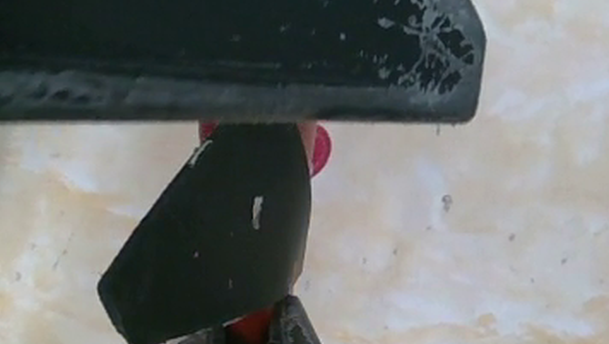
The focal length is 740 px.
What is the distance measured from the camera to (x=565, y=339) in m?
0.253

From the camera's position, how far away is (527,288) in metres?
0.259

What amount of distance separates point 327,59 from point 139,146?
20.9 cm

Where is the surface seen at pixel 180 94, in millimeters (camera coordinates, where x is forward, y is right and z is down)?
(66, -11, -7)

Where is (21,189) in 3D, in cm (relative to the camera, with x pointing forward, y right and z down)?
(27.5, -10.7, 0.7)

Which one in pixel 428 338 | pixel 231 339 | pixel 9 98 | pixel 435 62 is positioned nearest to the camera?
pixel 9 98

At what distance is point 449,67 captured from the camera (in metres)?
0.091

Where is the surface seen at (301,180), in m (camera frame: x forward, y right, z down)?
(0.117, -0.001, 0.001)

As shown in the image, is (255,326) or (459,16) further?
(255,326)

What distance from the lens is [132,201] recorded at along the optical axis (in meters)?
0.272

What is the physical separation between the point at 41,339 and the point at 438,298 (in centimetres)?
14.1

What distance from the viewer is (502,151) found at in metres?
0.274

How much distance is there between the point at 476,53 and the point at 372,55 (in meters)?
0.017

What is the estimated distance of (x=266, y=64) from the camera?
7.5 centimetres

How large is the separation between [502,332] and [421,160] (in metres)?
0.067

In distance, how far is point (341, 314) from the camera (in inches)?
10.14

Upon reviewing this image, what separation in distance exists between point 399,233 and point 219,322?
0.539 feet

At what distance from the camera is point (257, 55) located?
0.075 metres

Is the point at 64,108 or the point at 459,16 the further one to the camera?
the point at 459,16

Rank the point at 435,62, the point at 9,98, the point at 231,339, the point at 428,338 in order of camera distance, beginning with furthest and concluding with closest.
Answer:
the point at 428,338
the point at 231,339
the point at 435,62
the point at 9,98

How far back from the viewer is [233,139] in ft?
0.349

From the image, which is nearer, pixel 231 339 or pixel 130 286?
pixel 130 286
